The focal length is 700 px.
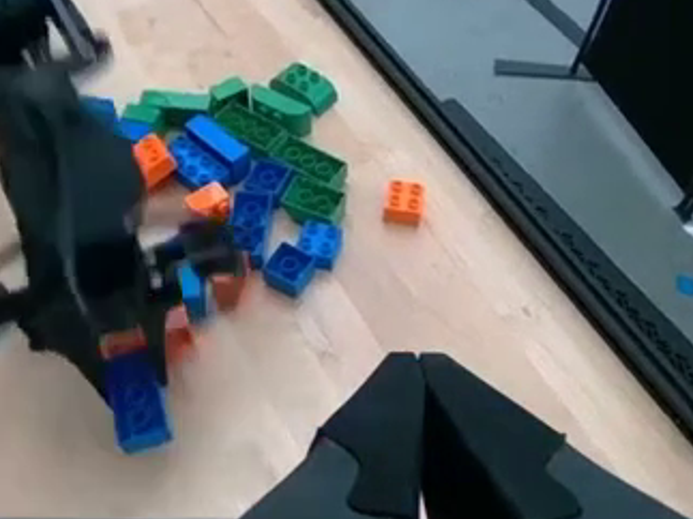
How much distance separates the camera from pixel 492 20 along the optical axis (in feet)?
7.078

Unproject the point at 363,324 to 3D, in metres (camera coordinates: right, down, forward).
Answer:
(0.014, 0.052, 0.554)

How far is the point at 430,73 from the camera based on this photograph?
2.014 metres

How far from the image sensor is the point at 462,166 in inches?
25.39

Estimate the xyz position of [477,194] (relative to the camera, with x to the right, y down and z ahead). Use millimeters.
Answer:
(119, -59, 631)

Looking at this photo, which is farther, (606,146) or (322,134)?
(606,146)

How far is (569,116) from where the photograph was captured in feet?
6.332

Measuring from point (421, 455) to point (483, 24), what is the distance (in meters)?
2.248

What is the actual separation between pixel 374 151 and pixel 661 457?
1.163ft

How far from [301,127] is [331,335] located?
21.0 centimetres

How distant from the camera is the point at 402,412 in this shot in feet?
0.267

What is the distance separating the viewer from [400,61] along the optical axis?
0.704 m

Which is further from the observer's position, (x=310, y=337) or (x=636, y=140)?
(x=636, y=140)

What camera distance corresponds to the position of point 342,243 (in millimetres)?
585

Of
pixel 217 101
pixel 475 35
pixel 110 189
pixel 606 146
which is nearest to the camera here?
pixel 110 189

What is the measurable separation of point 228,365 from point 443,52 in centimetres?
173.1

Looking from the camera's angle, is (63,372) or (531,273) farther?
(531,273)

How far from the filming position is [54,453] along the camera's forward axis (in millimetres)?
489

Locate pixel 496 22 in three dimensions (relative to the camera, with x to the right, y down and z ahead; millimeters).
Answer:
(468, -737, 2151)

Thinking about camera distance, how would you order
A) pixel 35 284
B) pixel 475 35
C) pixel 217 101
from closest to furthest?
pixel 35 284
pixel 217 101
pixel 475 35

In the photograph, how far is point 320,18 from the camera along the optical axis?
760 mm

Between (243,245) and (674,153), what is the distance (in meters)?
1.488

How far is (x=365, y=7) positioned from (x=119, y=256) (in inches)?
78.48
